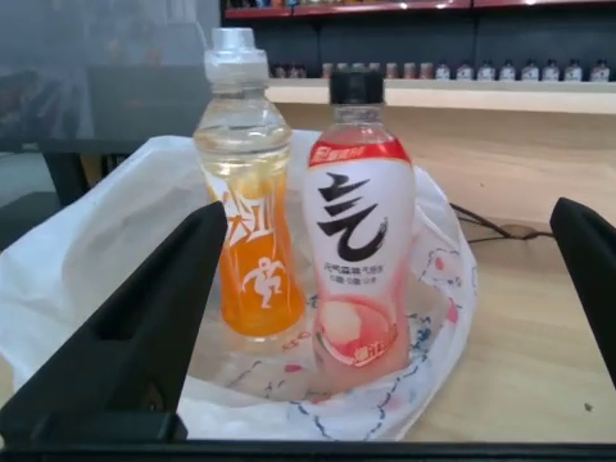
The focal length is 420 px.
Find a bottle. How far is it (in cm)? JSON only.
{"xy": [358, 184], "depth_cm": 21.4}
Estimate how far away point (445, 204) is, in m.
0.361
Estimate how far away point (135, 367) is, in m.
0.071
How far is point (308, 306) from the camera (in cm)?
37.3
